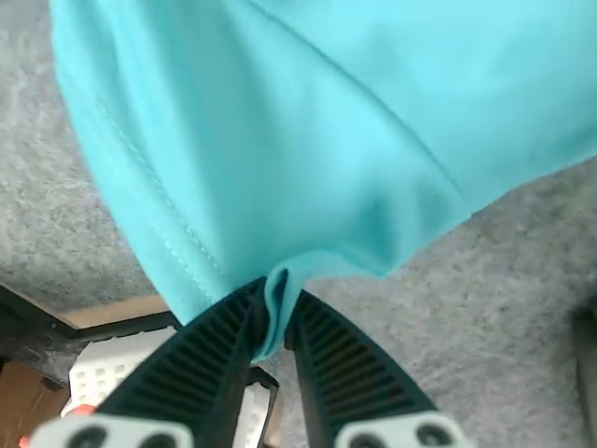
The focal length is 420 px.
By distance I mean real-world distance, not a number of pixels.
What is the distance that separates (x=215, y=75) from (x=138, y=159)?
42mm

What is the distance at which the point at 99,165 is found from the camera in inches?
6.19

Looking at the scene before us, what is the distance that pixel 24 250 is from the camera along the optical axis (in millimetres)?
190

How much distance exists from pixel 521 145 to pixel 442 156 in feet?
0.084

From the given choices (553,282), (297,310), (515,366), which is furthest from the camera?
(515,366)

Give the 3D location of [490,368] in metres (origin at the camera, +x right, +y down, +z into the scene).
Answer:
(0.090, 0.071, 0.208)

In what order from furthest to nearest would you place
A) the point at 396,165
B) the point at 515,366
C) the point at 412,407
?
the point at 515,366 > the point at 396,165 > the point at 412,407

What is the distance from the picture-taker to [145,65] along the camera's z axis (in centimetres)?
13.4

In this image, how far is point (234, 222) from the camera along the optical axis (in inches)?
6.11

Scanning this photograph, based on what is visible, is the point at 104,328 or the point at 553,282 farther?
the point at 104,328

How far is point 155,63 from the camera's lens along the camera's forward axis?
5.23 inches

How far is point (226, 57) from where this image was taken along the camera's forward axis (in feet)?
0.438

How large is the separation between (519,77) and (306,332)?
102mm

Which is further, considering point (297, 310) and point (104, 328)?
point (104, 328)

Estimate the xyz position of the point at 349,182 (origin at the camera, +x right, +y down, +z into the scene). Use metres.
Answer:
(0.015, -0.015, 0.151)

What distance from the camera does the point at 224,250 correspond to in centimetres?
15.6

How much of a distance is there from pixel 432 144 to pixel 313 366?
0.087 meters

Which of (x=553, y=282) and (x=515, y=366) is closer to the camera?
(x=553, y=282)

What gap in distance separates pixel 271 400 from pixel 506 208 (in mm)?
151

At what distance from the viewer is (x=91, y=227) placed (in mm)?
182

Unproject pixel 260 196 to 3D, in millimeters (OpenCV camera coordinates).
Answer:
(-17, -10, 155)

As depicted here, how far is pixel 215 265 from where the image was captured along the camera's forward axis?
15.7 cm

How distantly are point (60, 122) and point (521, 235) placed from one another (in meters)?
0.185
